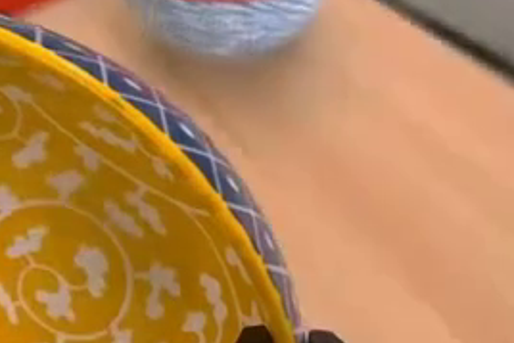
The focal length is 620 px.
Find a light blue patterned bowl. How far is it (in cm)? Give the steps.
Location: (219, 27)
Edges: (143, 19), (316, 12)
Span in the image = sqrt((316 - 143)^2 + (19 - 12)^2) = 173 px
Real span ≈ 9.2 cm
Depth = focal length * real span / span in the image = 620 * 9.2 / 173 = 33.0 cm
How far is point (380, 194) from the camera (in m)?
0.31
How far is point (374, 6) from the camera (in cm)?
39.0
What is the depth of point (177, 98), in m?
0.34
